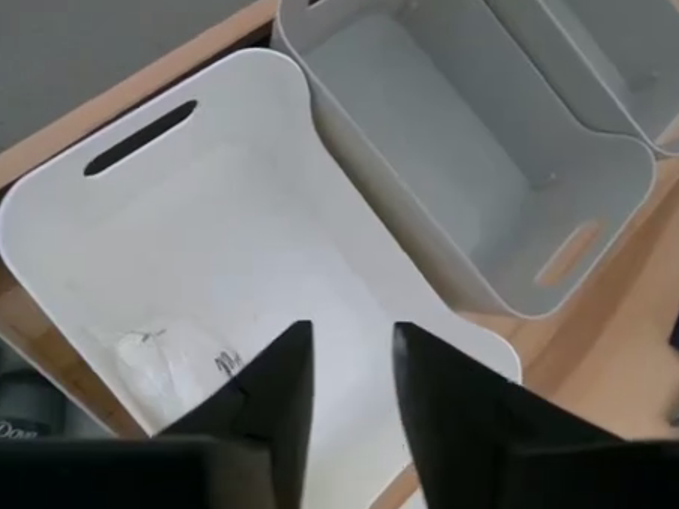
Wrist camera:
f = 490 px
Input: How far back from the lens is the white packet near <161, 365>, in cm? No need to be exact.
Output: 17 cm
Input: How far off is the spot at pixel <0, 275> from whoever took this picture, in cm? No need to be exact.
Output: 22 cm
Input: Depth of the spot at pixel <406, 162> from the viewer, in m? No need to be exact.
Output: 0.31 m
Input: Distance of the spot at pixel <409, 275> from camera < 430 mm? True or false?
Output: true
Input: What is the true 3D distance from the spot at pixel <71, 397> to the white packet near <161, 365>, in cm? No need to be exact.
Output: 4 cm
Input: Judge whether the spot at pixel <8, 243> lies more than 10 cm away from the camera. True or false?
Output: true
